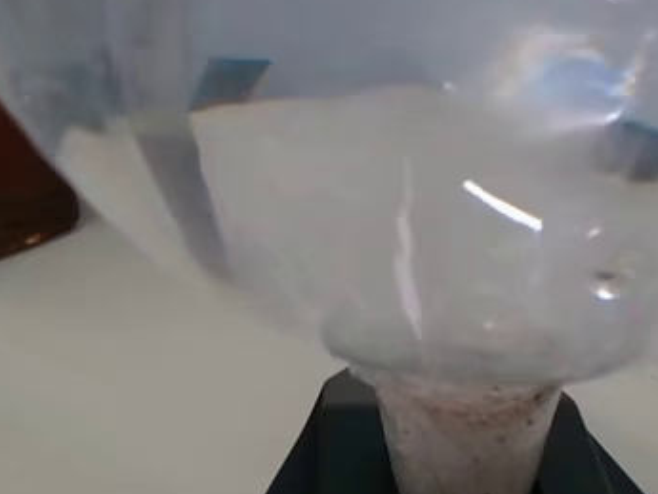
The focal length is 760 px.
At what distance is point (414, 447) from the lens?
6.3 cm

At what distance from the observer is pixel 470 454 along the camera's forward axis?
0.200ft

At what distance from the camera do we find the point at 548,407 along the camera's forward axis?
0.06 m

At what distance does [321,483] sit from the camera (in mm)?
65

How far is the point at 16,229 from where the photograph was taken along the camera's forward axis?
220 mm

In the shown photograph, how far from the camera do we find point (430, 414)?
6.0 centimetres

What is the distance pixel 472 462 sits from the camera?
0.201 ft
